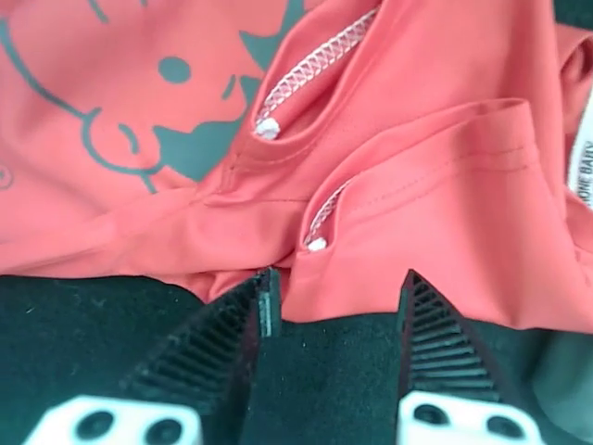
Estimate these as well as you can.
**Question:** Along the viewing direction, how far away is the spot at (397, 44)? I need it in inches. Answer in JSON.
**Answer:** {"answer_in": 5.3}

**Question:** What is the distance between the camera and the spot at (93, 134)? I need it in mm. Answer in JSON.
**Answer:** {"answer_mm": 142}

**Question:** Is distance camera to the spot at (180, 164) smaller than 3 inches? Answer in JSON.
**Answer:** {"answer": false}

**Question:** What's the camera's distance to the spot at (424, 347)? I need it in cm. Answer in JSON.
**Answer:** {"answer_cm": 9.6}

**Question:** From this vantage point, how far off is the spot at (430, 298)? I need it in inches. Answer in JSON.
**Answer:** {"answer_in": 4.5}

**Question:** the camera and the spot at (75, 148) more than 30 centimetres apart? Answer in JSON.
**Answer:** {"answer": false}

